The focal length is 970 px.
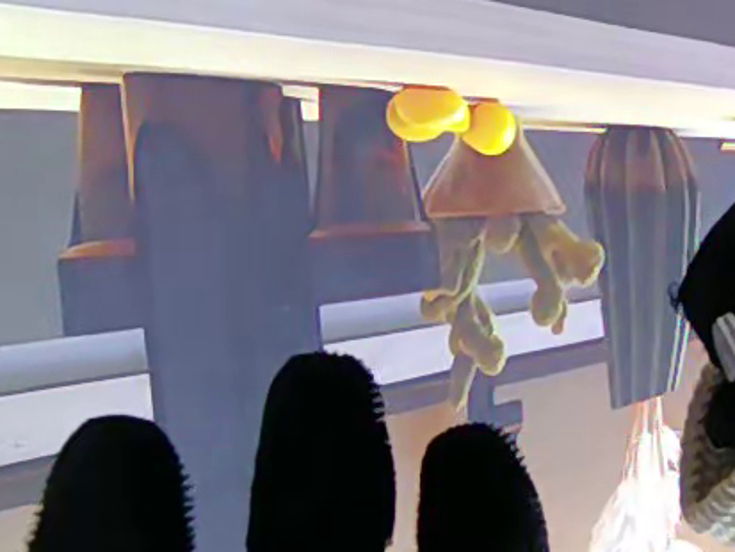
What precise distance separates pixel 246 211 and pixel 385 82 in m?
0.11

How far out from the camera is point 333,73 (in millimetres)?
475

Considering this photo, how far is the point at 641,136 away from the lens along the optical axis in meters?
0.65

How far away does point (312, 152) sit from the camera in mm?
467

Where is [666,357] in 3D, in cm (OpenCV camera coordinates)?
(21.8, 5.8, 67.9)

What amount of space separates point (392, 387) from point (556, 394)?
0.14 meters

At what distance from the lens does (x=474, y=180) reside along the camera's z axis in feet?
1.76

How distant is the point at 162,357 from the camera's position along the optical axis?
0.42 meters

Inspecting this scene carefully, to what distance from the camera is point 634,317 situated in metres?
0.65

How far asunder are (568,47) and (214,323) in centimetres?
29.8

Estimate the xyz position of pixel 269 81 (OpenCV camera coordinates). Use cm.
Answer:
(-4.1, -8.6, 45.3)

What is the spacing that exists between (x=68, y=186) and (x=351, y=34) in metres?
0.16

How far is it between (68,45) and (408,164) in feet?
0.58

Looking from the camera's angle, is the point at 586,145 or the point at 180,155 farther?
the point at 586,145

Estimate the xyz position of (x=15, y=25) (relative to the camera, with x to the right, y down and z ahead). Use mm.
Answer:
(-126, -90, 383)

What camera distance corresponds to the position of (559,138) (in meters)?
0.59

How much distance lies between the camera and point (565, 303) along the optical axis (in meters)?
0.60

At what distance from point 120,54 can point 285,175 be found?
88mm

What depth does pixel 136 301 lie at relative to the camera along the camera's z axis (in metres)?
0.41
